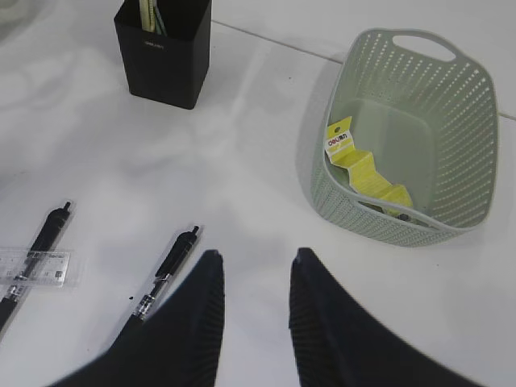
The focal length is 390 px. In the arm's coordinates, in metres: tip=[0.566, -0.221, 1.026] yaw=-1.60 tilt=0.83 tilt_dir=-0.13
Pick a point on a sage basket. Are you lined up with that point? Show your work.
Sage basket: pixel (475, 121)
Spot straight below the gripper: (220, 316)
Error right in the image ≈ 0.257 m
Error up in the image ≈ 0.189 m
Image right, in the arm's axes = (cos(yaw), sin(yaw)) = (cos(-1.60), sin(-1.60)) = (-0.029, -1.000)
Image up, in the arm's axes = (-sin(yaw), cos(yaw)) = (1.000, -0.029)
Move = error right × image right + error up × image up = 0.257 × (-0.029, -1.000) + 0.189 × (1.000, -0.029) = (0.182, -0.262) m
Goal = tip + move = (0.566, -0.221) + (0.182, -0.262) = (0.748, -0.483) m
Distance to move = √(0.182² + (-0.262)²) = 0.319 m
Lined up (within 0.02 m)? 0.319 ≥ 0.02, so no
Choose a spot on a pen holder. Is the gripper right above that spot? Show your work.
Pen holder: pixel (165, 57)
Spot straight below the gripper: (220, 316)
Error right in the image ≈ -0.061 m
Error up in the image ≈ 0.233 m
Image right, in the arm's axes = (cos(yaw), sin(yaw)) = (cos(-1.60), sin(-1.60)) = (-0.029, -1.000)
Image up, in the arm's axes = (-sin(yaw), cos(yaw)) = (1.000, -0.029)
Move = error right × image right + error up × image up = -0.061 × (-0.029, -1.000) + 0.233 × (1.000, -0.029) = (0.235, 0.054) m
Goal = tip + move = (0.566, -0.221) + (0.235, 0.054) = (0.801, -0.167) m
Distance to move = √(0.235² + 0.054²) = 0.241 m
Lined up (within 0.02 m)? 0.241 ≥ 0.02, so no
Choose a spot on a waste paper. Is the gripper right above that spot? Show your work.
Waste paper: pixel (367, 165)
Spot straight below the gripper: (220, 316)
Error right in the image ≈ 0.154 m
Error up in the image ≈ 0.153 m
Image right, in the arm's axes = (cos(yaw), sin(yaw)) = (cos(-1.60), sin(-1.60)) = (-0.029, -1.000)
Image up, in the arm's axes = (-sin(yaw), cos(yaw)) = (1.000, -0.029)
Move = error right × image right + error up × image up = 0.154 × (-0.029, -1.000) + 0.153 × (1.000, -0.029) = (0.149, -0.158) m
Goal = tip + move = (0.566, -0.221) + (0.149, -0.158) = (0.715, -0.379) m
Distance to move = √(0.149² + (-0.158)²) = 0.217 m
Lined up (within 0.02 m)? 0.217 ≥ 0.02, so no
